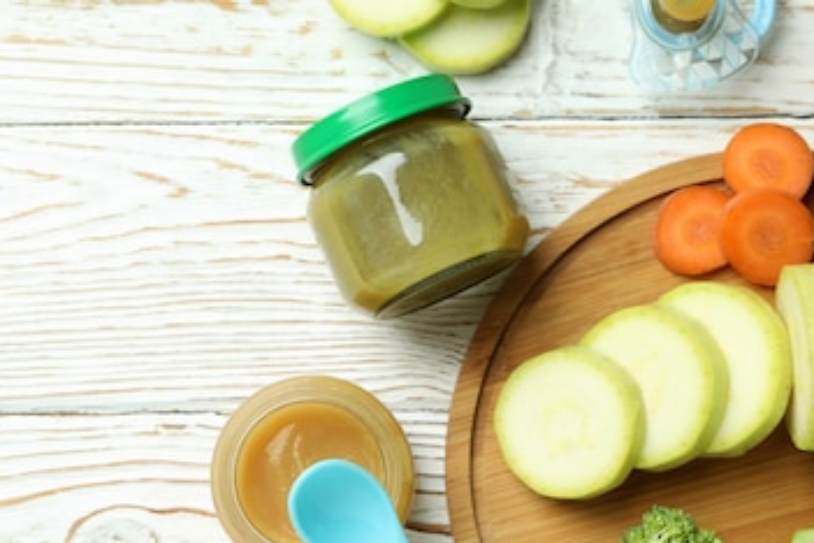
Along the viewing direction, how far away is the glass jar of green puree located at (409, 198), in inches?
23.1 inches

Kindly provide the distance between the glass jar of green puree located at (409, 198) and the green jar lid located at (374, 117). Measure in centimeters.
2.5 centimeters

